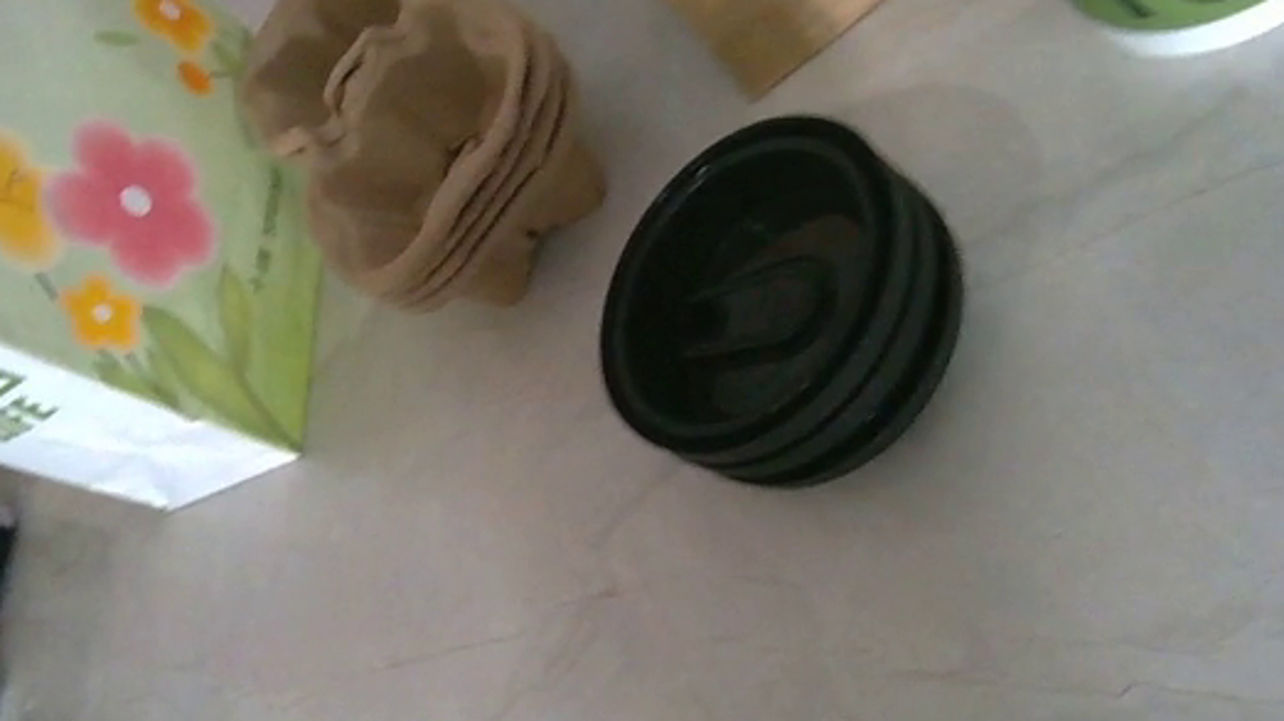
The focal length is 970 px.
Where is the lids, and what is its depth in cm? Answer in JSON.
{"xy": [785, 296], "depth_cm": 24.7}
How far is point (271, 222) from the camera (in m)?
0.438
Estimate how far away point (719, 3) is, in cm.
28.4
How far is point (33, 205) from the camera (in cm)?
35.2
